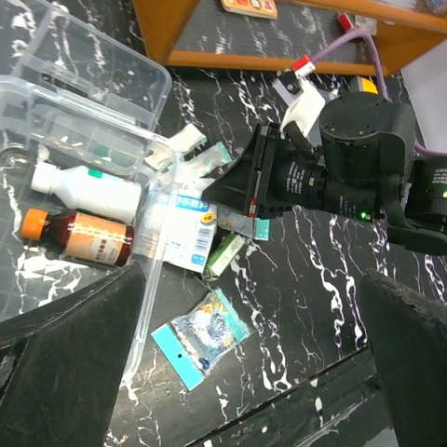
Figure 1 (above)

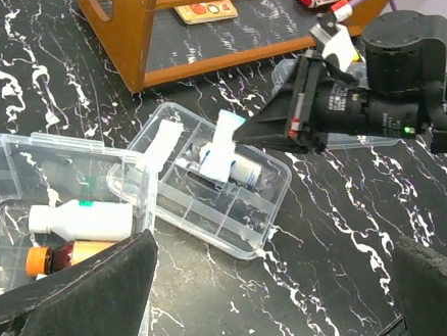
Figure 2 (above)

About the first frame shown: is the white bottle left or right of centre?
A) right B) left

B) left

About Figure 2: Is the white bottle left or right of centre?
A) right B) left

B) left

